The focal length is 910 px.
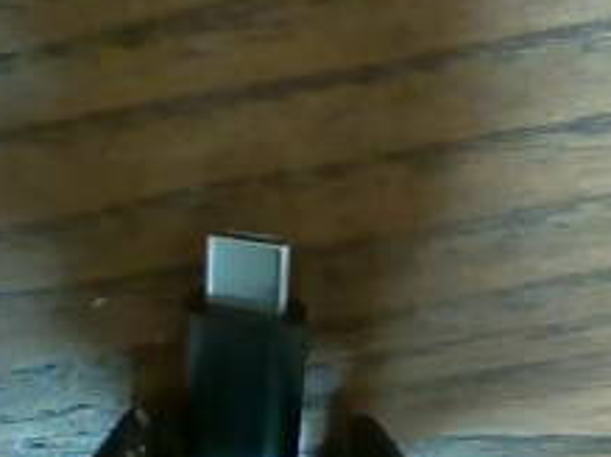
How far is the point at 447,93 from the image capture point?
0.281 feet

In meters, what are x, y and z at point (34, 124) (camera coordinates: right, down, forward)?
(-0.026, -0.010, 0.085)

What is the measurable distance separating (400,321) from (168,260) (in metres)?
0.03

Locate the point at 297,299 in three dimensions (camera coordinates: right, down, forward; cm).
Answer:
(-0.1, 0.7, 9.3)

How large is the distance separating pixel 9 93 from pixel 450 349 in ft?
0.17

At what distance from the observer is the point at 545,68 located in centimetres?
8.5

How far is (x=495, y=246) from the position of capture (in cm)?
9.2

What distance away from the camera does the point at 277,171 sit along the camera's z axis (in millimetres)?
88

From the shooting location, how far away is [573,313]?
0.314ft

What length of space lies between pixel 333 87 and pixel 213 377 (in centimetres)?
3.0

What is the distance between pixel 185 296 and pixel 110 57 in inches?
1.01

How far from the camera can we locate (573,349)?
97 mm

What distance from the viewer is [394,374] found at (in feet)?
0.32

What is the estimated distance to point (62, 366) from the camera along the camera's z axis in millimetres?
95

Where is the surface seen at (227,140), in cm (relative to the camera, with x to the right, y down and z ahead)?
(-0.8, -0.9, 8.6)

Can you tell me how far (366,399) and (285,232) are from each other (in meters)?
0.02

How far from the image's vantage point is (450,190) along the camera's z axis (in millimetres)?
90
